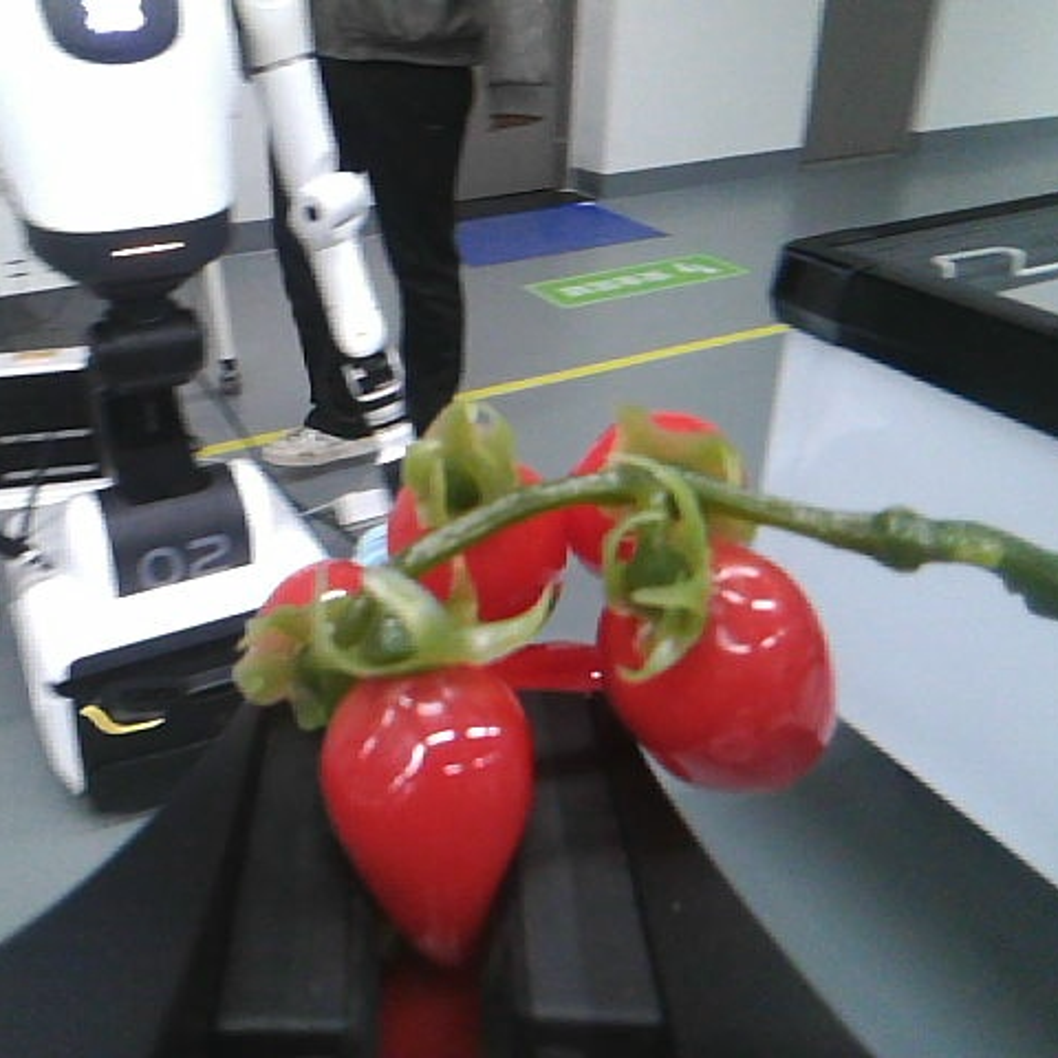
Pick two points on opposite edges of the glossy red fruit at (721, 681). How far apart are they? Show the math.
Actual size ≈ 2.1 cm
Edge pixels: (634, 733), (818, 624)
Size in the image = √((818 - 634)² + (733 - 624)²) = 214 px
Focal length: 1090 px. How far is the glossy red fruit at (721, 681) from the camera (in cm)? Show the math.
Distance = focal length · actual size / size in the image = 1090 · 2.1 / 214 = 10.7 cm
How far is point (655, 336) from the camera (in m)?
3.473
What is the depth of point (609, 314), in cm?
370.4
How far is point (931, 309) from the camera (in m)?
1.046
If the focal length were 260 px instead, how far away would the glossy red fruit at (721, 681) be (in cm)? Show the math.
Distance = focal length · actual size / size in the image = 260 · 2.1 / 214 = 2.6 cm
